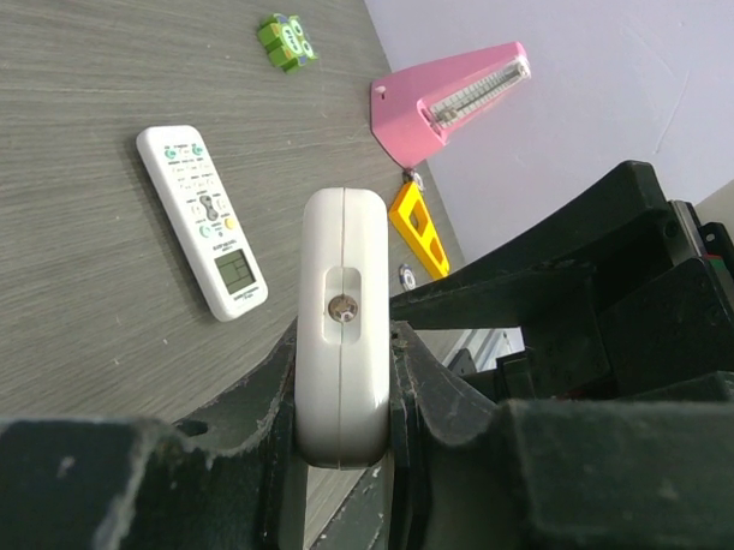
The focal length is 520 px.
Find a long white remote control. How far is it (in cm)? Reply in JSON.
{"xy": [169, 144], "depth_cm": 33.1}
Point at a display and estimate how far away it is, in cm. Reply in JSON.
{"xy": [237, 276], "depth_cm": 34.8}
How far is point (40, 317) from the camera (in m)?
0.25
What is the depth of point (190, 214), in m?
0.33
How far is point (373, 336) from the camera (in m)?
0.10
